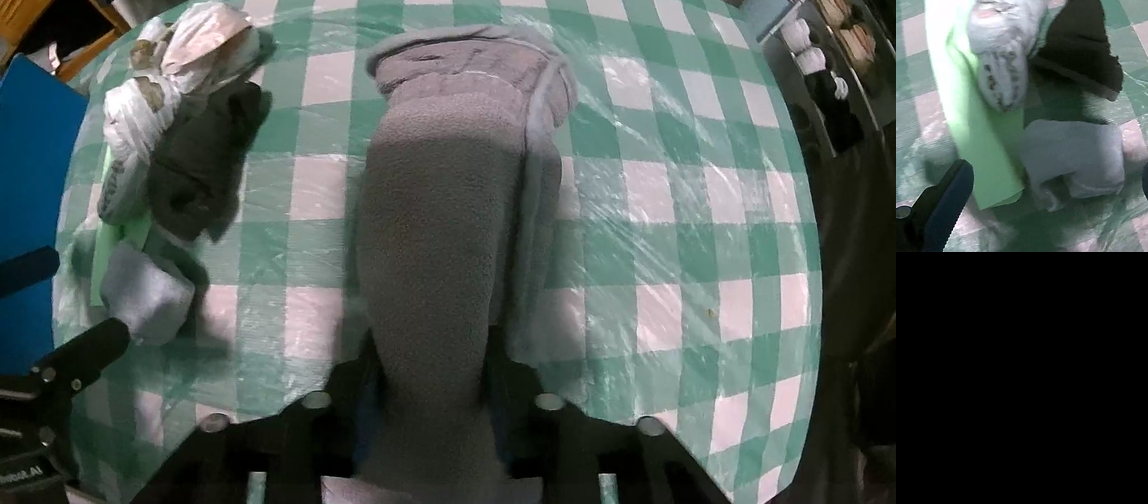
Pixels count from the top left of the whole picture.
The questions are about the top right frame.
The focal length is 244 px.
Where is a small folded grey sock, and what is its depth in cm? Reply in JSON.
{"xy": [1078, 157], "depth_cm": 12.6}
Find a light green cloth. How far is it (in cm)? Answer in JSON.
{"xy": [974, 113], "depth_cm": 15.2}
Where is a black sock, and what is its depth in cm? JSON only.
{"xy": [1081, 37], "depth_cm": 14.2}
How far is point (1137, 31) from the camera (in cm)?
18.3
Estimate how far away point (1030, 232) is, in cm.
14.7
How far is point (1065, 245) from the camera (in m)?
0.146
